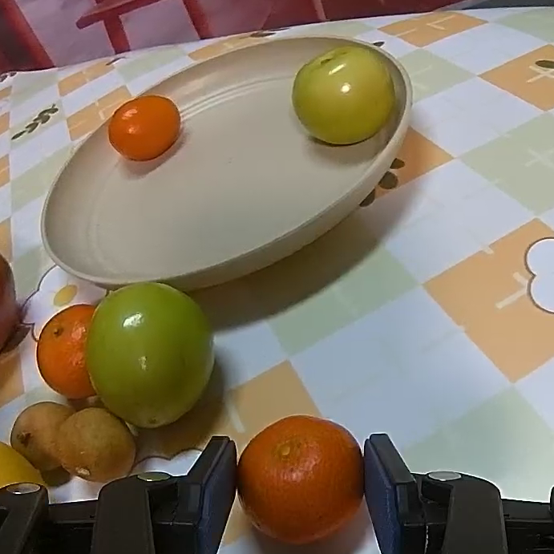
Tallying items from right to left across the image, does the green fruit at (151, 356) get tallied before the orange at (302, 468)? -> no
Suppose the image is mirrored top-to-bottom; is the orange at (302, 468) then positioned lower in it than the green fruit at (151, 356)? -> no
From the viewpoint of someone looking out from the camera, is the green fruit at (151, 356) on their left or right? -> left
If the items were listed from top to bottom as they appear in the image, would the orange at (302, 468) come after the green fruit at (151, 356)? -> yes
